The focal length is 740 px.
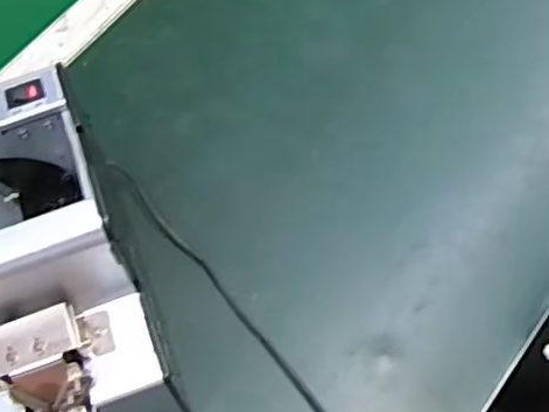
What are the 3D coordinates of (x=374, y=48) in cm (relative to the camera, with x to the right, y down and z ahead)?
(7.7, -12.1, 57.8)

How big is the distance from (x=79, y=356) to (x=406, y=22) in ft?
1.192

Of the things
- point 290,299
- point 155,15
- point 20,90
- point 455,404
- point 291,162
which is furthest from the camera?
point 155,15

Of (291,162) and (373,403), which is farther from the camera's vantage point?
(291,162)

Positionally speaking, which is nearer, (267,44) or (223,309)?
(223,309)

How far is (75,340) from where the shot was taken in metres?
0.372

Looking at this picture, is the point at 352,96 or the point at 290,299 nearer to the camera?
the point at 290,299

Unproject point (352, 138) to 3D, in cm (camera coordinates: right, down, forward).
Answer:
(5.7, -5.0, 55.0)

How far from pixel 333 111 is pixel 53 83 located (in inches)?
9.37

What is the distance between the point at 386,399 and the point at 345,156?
0.182m

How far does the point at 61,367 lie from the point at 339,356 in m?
0.175

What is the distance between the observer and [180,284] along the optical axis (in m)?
0.475

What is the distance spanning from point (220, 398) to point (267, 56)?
27.1 centimetres

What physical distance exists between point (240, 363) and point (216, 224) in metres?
0.099

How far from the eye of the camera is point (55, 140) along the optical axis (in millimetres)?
398

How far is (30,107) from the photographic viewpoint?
15.01 inches

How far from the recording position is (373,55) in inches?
22.61

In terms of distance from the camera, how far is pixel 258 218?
0.512 m

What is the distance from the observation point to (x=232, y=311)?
0.472 m

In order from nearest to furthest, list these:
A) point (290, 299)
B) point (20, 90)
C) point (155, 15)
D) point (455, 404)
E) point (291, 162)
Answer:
point (20, 90) → point (455, 404) → point (290, 299) → point (291, 162) → point (155, 15)

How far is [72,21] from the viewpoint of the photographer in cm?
59.9

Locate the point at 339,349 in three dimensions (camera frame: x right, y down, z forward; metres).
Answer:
(0.040, 0.089, 0.463)

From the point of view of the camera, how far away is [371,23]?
58.7 cm
